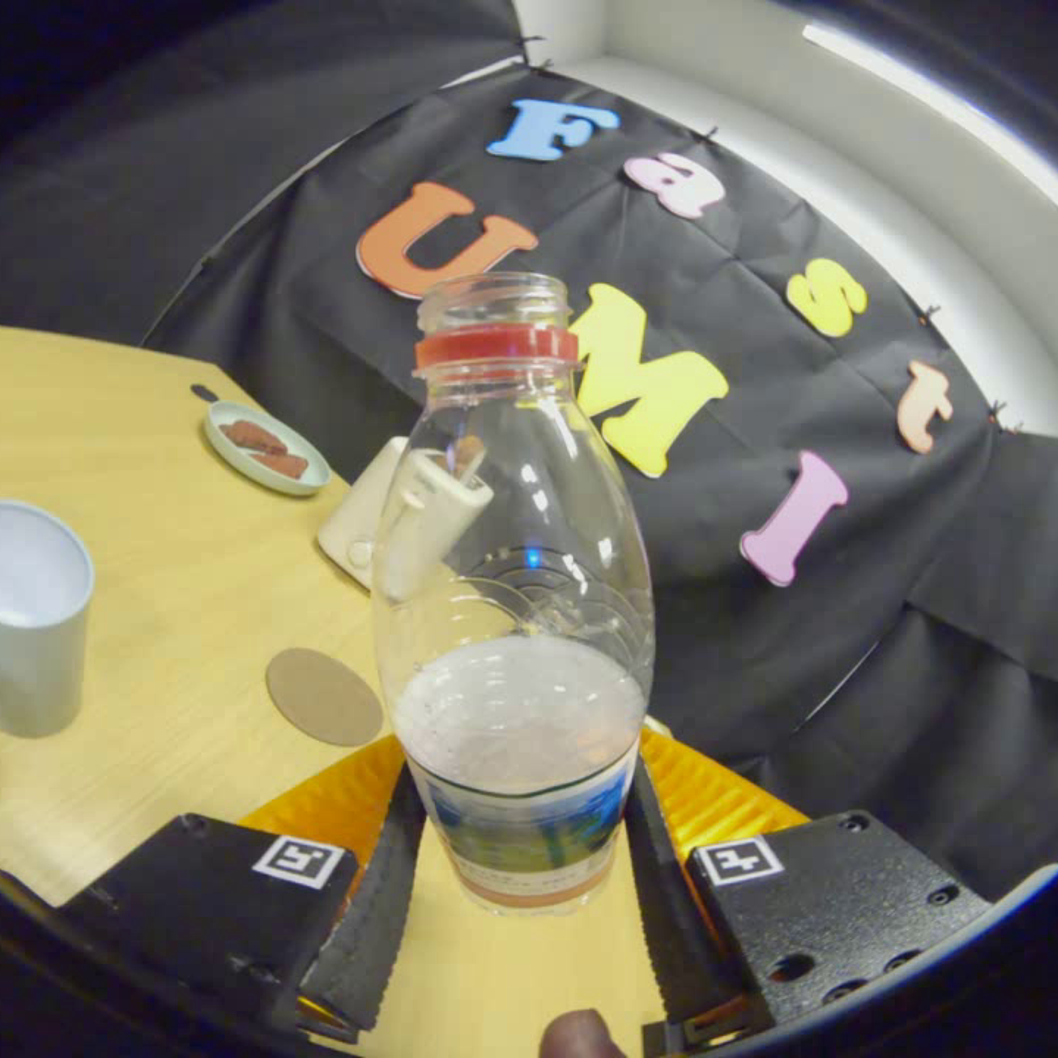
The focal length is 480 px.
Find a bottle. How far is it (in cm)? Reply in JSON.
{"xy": [510, 570], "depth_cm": 8.5}
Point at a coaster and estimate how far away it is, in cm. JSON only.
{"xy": [326, 703], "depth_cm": 34.4}
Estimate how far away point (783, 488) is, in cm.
83.8
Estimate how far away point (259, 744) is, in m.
0.26
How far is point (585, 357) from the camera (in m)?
0.81
